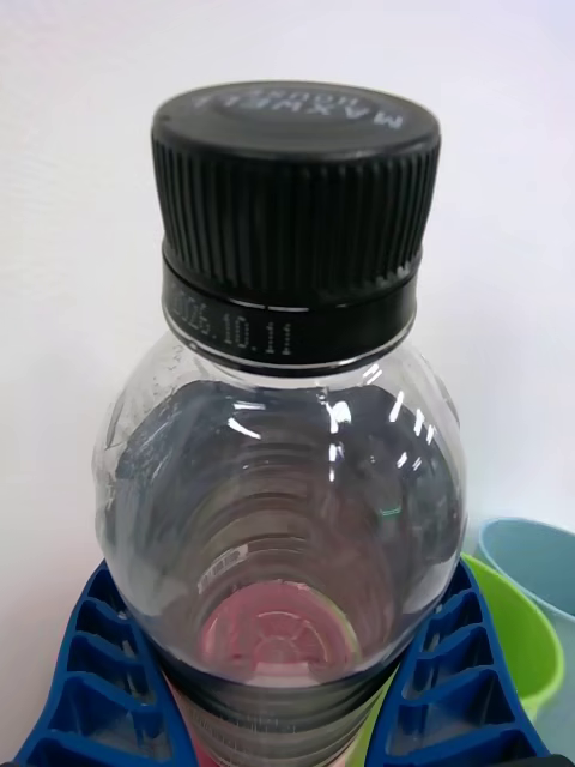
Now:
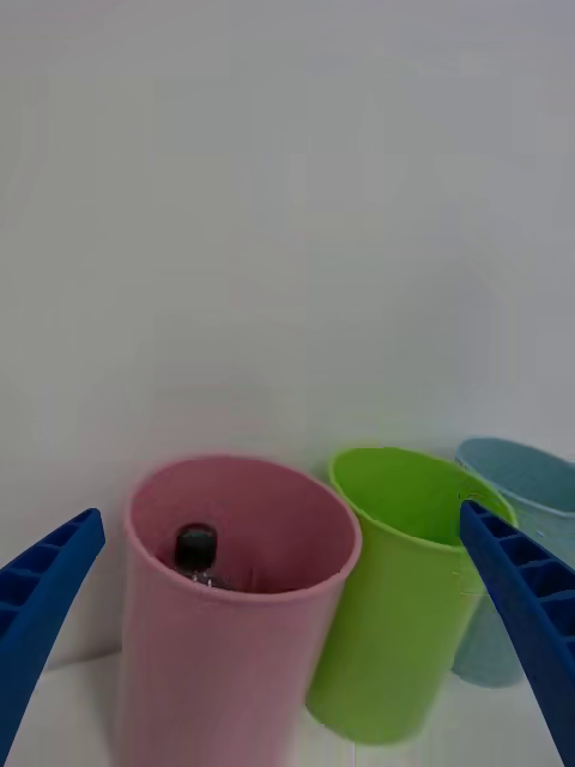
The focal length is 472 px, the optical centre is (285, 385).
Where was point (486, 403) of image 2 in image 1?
[514, 477]
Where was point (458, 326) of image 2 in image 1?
[481, 394]
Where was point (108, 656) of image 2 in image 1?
out of view
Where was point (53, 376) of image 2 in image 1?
out of view
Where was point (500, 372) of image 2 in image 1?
[529, 442]
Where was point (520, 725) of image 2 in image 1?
out of view
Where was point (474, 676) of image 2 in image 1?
out of view
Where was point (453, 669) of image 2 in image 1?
out of view
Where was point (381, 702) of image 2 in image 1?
out of view
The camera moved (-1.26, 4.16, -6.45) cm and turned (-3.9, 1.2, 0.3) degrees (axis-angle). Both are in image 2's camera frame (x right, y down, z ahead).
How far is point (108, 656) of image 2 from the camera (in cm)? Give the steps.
Same point in image 1: out of view, so can't triangulate
Estimated depth ≈ 45.7 cm
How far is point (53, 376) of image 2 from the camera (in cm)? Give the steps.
Same point in image 1: out of view, so can't triangulate
Estimated depth ≈ 34.0 cm
